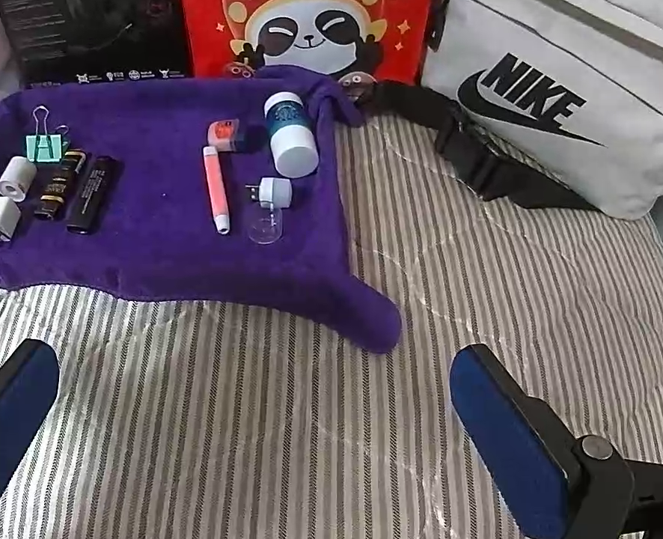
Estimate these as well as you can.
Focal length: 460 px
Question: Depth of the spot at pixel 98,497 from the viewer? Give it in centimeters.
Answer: 22.8 cm

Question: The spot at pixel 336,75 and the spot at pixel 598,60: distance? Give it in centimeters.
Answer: 24.8 cm

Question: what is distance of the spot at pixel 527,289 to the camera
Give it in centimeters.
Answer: 33.4 cm

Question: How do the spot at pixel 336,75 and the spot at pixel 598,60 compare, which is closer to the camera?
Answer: the spot at pixel 598,60

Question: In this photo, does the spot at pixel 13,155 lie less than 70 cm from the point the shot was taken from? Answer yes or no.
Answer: yes

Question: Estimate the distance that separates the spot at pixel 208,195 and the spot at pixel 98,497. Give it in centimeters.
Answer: 24.2 cm

